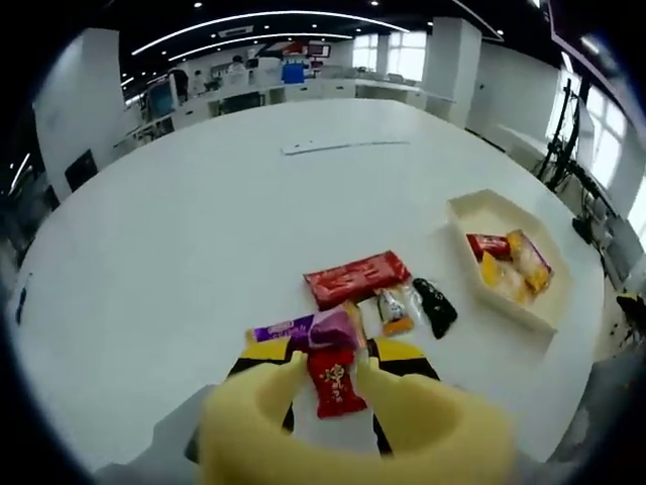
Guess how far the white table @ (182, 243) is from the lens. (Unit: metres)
0.202
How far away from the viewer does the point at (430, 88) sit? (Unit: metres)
3.049
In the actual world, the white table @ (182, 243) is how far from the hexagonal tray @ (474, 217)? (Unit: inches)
14.4
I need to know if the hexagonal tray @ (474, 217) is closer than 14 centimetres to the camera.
No
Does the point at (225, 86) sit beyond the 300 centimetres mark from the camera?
No
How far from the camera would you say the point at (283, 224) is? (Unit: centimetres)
22.4
